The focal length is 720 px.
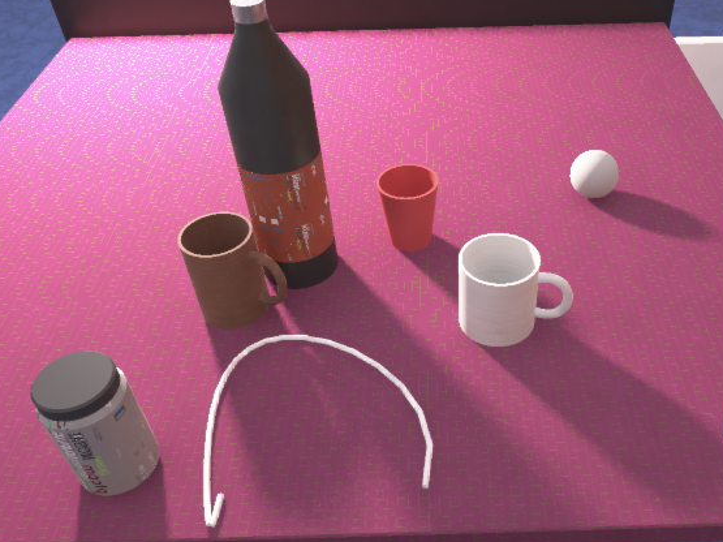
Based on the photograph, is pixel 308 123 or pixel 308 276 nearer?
pixel 308 123

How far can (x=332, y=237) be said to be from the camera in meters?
0.833

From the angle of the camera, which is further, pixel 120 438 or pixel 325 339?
pixel 325 339

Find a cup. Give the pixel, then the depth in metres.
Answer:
(408, 213), 0.821 metres

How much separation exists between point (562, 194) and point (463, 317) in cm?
28.1

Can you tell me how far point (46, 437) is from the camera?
2.341ft

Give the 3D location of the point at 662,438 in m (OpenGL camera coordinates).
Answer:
(0.276, -0.154, -0.633)

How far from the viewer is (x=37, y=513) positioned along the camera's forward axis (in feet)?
2.134

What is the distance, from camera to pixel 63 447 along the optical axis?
0.608 metres

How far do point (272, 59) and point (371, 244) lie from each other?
27.7 cm

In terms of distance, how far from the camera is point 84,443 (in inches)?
23.61

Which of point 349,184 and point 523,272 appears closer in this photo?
point 523,272

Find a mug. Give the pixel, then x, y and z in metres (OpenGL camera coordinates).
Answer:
(228,274), at (-0.133, -0.004, -0.749)

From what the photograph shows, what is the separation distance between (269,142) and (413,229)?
0.211 metres

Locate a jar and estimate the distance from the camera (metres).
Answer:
[95, 422], 0.590 metres

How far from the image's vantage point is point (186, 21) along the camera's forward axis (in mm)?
1384

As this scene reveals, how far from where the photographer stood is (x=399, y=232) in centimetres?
84.9

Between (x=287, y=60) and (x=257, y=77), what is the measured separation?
0.034 m

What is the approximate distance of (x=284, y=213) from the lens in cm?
76.7

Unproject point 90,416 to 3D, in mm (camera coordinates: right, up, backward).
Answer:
(-210, -114, -590)
